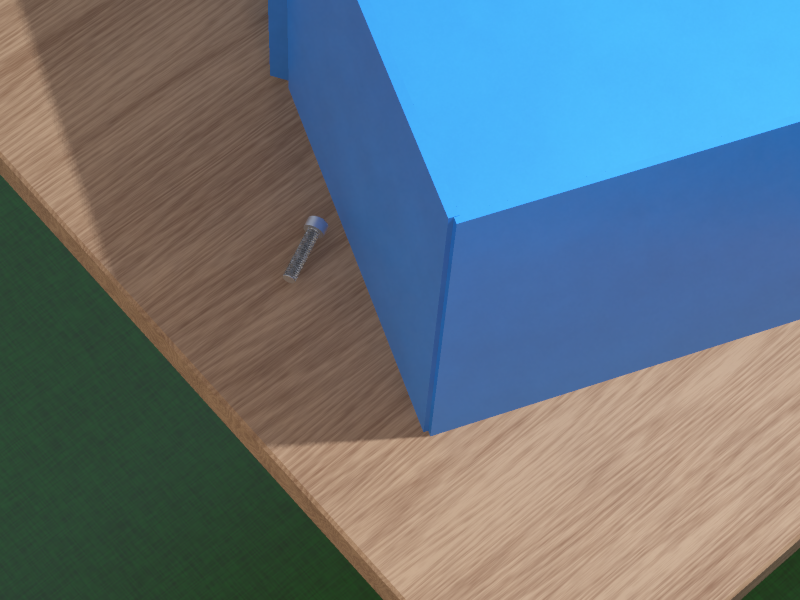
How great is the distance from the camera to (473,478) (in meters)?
1.154

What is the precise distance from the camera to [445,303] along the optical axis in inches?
40.41

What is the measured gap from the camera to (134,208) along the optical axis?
1.220 meters

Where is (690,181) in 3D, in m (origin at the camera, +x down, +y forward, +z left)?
(-0.054, 0.999, -0.133)

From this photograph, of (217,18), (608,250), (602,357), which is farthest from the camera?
(217,18)

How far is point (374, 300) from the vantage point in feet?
3.909

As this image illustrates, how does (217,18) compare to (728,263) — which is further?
(217,18)

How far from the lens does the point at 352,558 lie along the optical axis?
1.151 metres

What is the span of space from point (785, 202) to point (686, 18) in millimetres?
111

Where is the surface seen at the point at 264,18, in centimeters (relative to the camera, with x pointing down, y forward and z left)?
(-16.5, 128.0, 7.9)

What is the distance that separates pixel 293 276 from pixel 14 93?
0.202m

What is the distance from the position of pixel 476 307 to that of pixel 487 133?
0.101 m

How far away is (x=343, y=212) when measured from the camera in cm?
120.4

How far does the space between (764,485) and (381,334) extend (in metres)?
0.221

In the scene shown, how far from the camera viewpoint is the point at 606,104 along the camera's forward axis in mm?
985

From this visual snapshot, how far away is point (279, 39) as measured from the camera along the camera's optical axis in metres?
1.223

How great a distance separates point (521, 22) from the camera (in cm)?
100.3

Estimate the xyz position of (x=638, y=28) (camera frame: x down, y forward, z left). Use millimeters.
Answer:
(-125, 1004, -110)

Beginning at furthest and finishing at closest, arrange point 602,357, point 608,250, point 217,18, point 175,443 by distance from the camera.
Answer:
point 175,443
point 217,18
point 602,357
point 608,250

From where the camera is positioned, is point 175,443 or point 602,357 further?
point 175,443

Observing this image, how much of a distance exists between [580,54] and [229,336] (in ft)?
0.952

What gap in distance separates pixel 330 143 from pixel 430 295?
17.0cm
